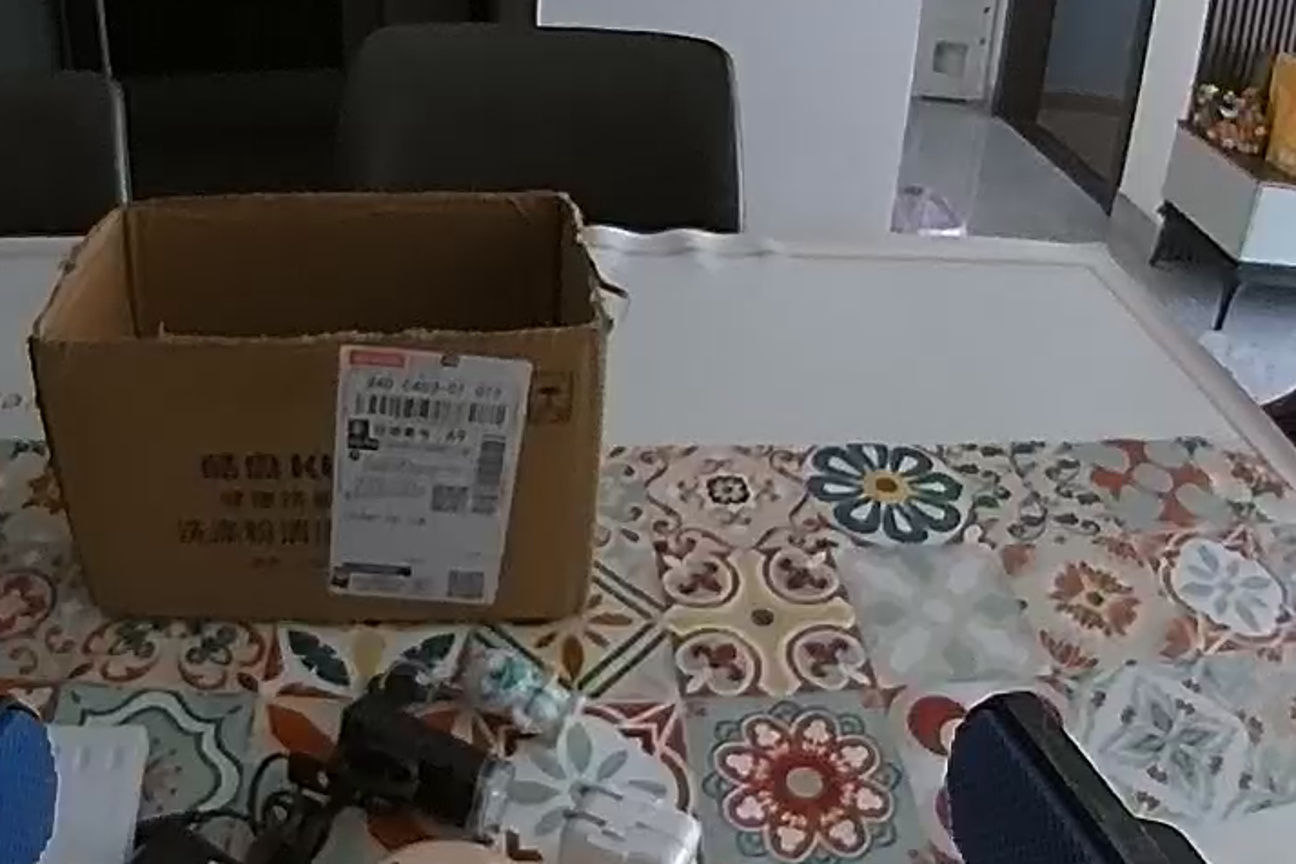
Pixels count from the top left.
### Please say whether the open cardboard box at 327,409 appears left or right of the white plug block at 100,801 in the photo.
right

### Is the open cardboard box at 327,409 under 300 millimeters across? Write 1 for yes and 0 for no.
1

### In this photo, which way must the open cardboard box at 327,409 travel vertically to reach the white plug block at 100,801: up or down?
down

